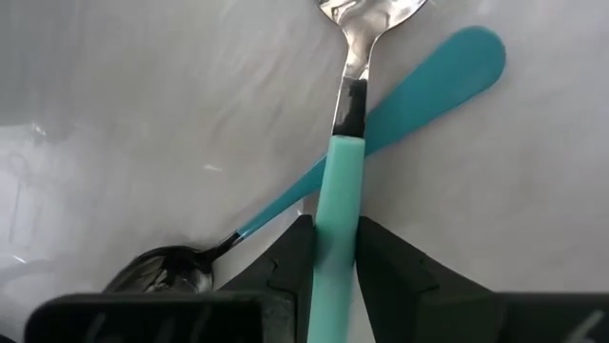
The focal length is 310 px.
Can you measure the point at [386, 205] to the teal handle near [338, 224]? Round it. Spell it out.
Two centimetres.

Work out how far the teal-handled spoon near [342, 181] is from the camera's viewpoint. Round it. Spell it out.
Nine centimetres.

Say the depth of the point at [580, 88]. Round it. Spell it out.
Eight centimetres.

